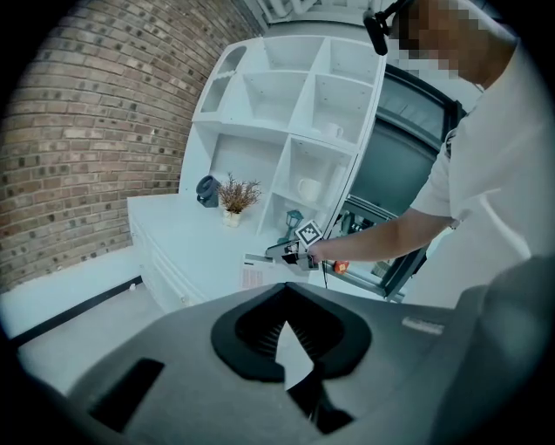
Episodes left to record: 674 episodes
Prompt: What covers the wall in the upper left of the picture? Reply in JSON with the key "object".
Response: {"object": "bricks"}

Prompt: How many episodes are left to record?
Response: 674 episodes

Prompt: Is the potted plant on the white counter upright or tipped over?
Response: Upright

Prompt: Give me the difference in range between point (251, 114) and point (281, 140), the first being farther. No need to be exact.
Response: 101 mm

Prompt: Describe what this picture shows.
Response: A fisheye view from a gripper shows a person in a white shirt reaching toward a white cabinet with open shelves, with a dried plant in a pot on its counter and a brick wall to the left.

